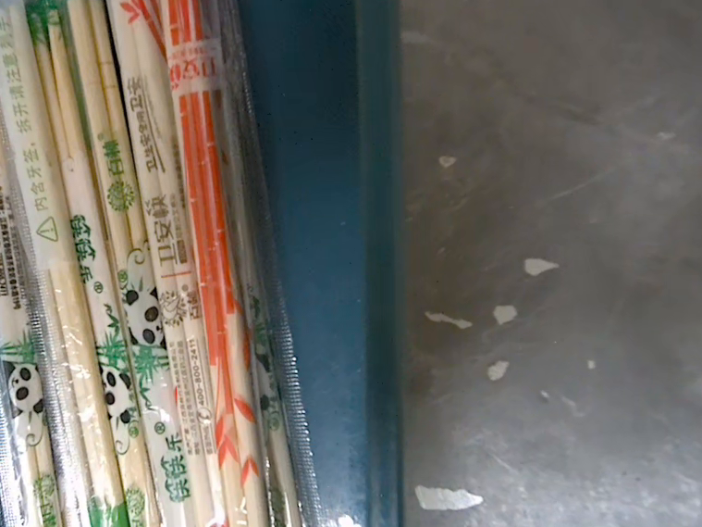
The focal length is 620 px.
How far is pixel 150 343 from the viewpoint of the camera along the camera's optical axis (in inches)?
6.63

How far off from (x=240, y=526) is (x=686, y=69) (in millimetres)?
140

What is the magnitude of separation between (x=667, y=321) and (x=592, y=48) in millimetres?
58

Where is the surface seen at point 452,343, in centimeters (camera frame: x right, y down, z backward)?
(2.3, 1.9, -17.0)

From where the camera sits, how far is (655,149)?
0.515 feet

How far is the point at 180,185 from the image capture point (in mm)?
162

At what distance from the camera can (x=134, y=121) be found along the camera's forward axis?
16.1cm

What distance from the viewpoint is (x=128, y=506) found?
181 mm

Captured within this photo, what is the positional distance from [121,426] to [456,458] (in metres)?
0.094

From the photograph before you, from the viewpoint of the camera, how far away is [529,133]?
161 mm

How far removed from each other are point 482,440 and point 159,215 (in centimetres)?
9.9

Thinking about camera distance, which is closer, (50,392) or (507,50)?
(507,50)

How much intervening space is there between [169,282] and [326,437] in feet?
0.195

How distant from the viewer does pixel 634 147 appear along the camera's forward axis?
0.158 metres

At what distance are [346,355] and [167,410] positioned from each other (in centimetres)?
5.2

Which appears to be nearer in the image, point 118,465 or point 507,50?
point 507,50

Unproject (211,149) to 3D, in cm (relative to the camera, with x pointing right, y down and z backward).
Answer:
(-3.6, -2.7, -15.8)

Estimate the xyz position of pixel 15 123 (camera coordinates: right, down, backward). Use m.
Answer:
(-0.095, -0.038, -0.163)

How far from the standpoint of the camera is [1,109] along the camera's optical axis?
0.164m

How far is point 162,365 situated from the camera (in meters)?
0.169
